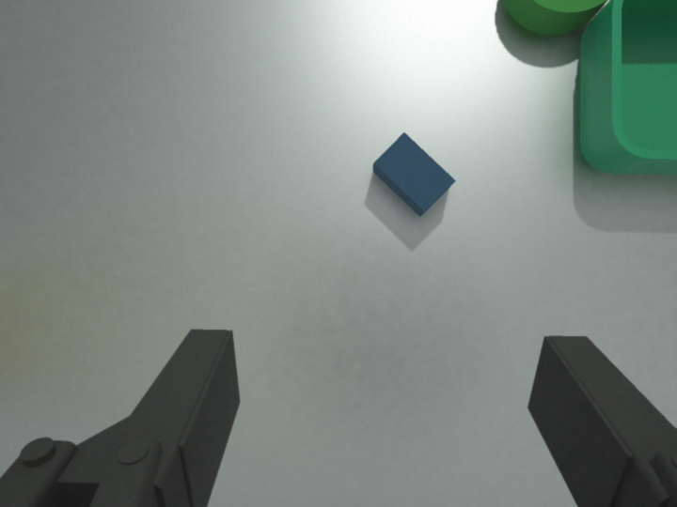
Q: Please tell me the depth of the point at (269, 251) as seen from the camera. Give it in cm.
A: about 27.4 cm
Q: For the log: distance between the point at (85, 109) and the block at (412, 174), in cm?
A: about 21.6 cm
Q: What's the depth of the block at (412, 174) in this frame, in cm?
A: about 24.8 cm
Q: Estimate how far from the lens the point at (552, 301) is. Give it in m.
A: about 0.260 m
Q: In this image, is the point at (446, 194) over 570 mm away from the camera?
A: no
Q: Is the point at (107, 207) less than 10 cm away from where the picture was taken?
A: no
